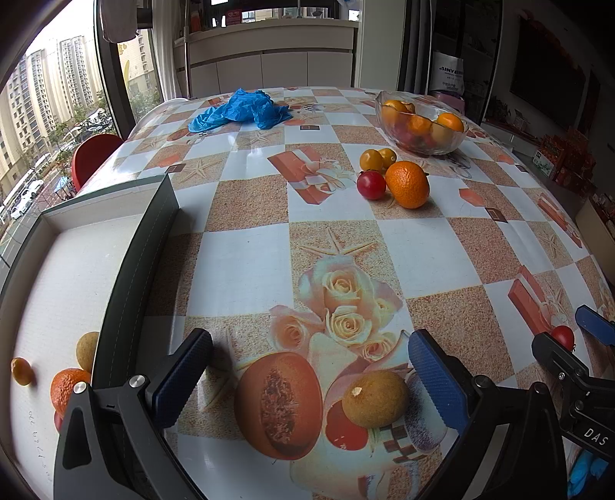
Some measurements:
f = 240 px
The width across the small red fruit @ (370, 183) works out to 23 millimeters.
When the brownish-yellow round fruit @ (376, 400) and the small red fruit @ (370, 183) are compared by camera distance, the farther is the small red fruit.
